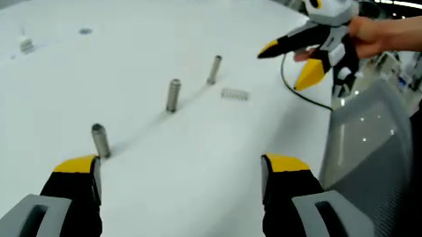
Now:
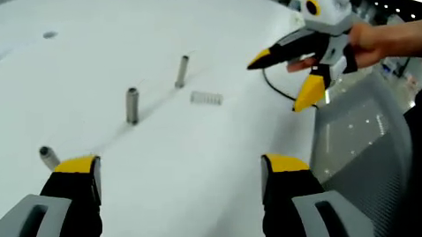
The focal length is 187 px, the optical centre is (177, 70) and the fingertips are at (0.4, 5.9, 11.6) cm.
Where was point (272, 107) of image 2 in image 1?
[292, 107]
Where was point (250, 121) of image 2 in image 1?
[273, 117]
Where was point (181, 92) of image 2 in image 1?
[213, 88]
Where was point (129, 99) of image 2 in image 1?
[171, 88]
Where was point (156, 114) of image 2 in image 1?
[190, 107]
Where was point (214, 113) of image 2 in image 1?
[240, 108]
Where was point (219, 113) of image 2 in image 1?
[245, 109]
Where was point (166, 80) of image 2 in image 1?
[198, 77]
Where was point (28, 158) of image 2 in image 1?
[63, 144]
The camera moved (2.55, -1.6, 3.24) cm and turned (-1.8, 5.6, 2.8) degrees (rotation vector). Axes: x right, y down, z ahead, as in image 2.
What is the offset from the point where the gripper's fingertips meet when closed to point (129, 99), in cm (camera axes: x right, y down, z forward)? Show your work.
Match in image 1: (171, 88)
Lens distortion: too large to triangulate
Estimated depth ~ 21.7 cm
Right of the camera ~ -5.8 cm
Down from the camera ~ 3.5 cm
Offset = (right, down, depth) - fingertips = (-5.8, 3.5, 21.7) - (0.4, 5.9, 11.6) = (-6.2, -2.4, 10.1) cm
If I closed now, would that point be between the fingertips? no
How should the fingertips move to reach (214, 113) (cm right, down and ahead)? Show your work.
Match in image 1: (240, 108)
Lens distortion: too large to triangulate
Estimated depth ~ 28.5 cm
Right of the camera ~ 5.7 cm
Down from the camera ~ 6.8 cm
Offset = (right, down, depth) - fingertips = (5.7, 6.8, 28.5) - (0.4, 5.9, 11.6) = (5.3, 0.9, 16.9) cm
If I closed now, would that point be between the fingertips? no
